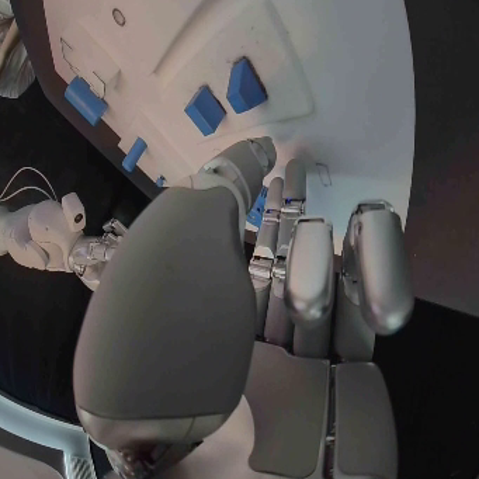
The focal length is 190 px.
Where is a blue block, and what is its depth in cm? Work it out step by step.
Location: (245, 93)
Edges: (233, 68), (252, 107)
Apparent size = √((252 − 233)² + (107 − 68)²) = 43 px
Physical size ≈ 2.0 cm
Distance from the camera = focal length × physical size / apparent size = 190 × 2.0 / 43 = 8.8 cm
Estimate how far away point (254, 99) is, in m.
0.088
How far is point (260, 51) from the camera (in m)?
0.077
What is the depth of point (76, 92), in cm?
18.0
